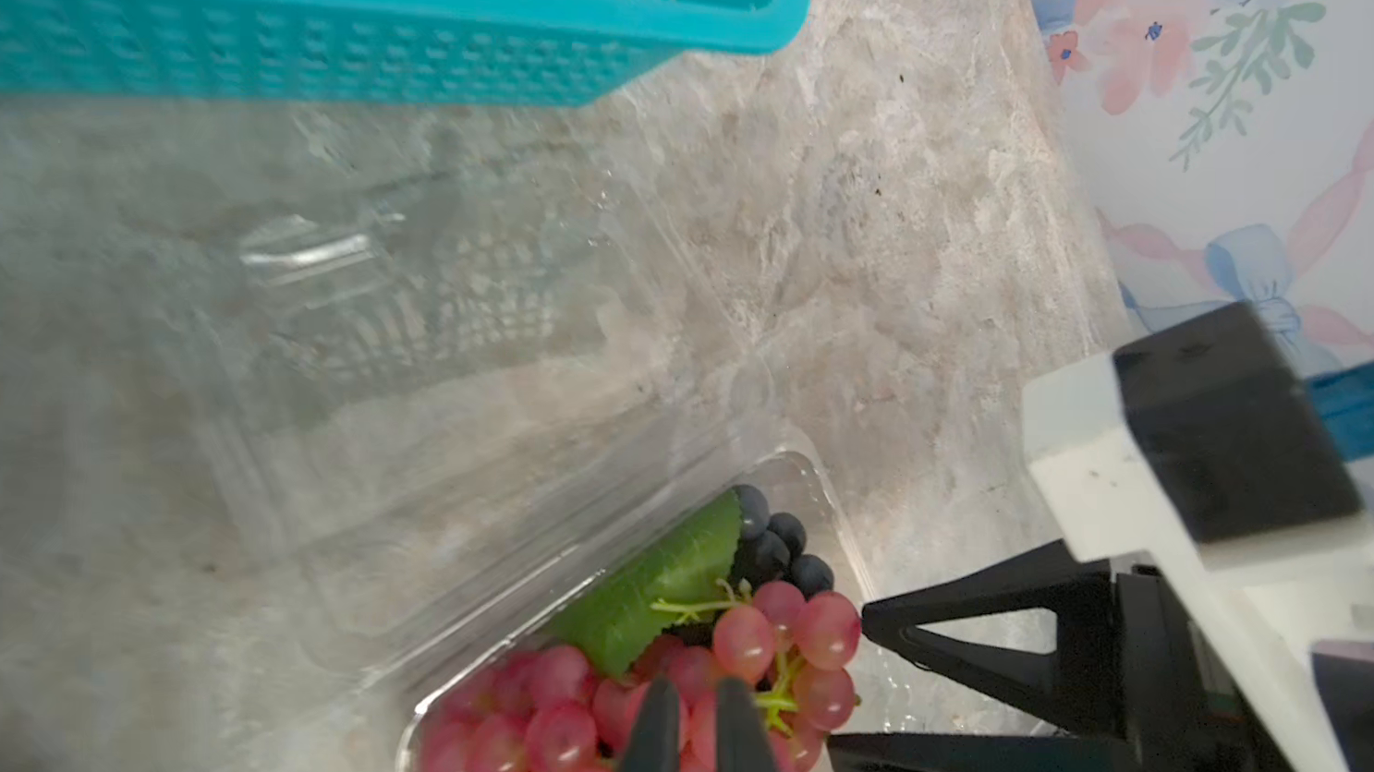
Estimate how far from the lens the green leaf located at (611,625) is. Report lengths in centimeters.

18.0 cm, roughly.

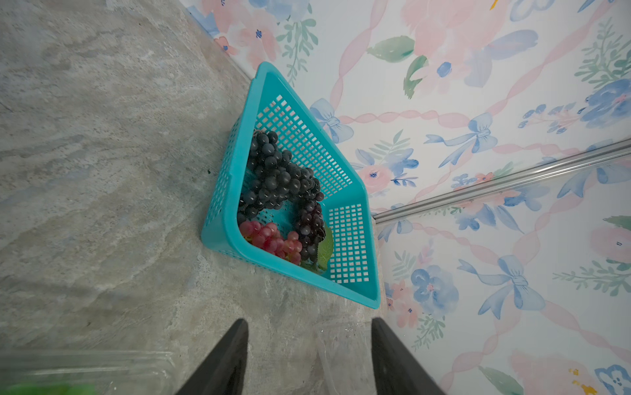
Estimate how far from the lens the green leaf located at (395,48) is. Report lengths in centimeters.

42.5 cm, roughly.

